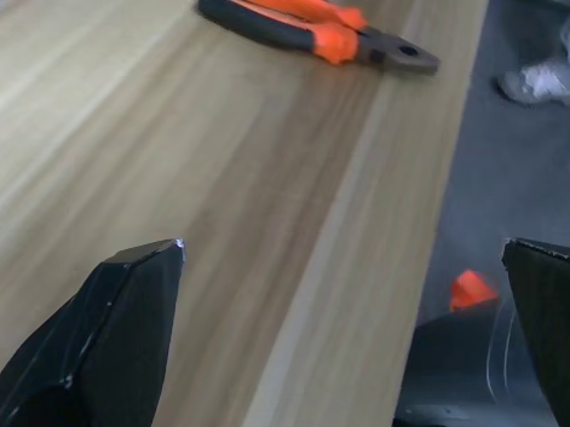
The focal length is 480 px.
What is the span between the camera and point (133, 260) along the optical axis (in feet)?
0.270

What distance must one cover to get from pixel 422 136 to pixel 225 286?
0.499 ft

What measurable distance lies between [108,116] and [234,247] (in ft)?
0.339

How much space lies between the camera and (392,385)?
0.200 m

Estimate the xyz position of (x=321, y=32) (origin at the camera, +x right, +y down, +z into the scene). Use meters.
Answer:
(0.023, -0.115, 0.300)

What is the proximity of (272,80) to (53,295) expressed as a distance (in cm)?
17.3

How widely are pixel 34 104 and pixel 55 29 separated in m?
0.064

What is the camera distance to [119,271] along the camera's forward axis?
7.8cm

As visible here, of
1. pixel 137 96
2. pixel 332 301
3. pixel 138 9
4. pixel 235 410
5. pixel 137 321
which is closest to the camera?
pixel 137 321

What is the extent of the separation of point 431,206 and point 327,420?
0.126 meters

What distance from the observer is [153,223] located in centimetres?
22.7

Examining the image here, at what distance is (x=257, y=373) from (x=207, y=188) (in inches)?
3.75

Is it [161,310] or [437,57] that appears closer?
[161,310]

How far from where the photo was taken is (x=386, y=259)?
234mm

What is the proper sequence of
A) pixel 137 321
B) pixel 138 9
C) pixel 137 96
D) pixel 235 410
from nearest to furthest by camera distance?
pixel 137 321
pixel 235 410
pixel 137 96
pixel 138 9

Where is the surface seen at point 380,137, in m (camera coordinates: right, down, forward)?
(0.056, -0.045, 0.279)

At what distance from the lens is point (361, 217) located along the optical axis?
0.245 metres

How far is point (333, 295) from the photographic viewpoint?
0.219 meters

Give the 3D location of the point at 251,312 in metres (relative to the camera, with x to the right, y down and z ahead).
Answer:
(-0.015, 0.043, 0.209)

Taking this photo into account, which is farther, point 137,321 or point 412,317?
point 412,317

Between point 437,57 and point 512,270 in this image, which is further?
point 437,57

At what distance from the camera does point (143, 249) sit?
0.310 ft

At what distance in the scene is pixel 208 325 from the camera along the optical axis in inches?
8.01
